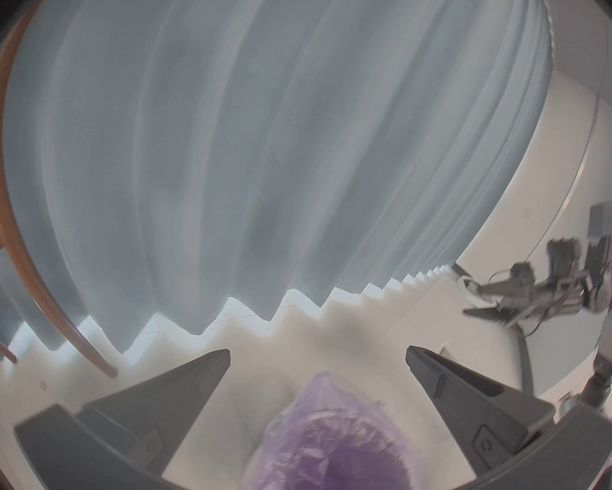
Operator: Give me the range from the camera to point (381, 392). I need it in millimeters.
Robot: around 463 mm
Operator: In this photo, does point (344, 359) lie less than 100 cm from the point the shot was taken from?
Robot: yes
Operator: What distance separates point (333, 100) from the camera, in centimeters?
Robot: around 27.9 cm
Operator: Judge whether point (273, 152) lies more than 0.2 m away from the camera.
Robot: yes
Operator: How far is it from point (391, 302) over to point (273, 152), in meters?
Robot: around 0.855 m
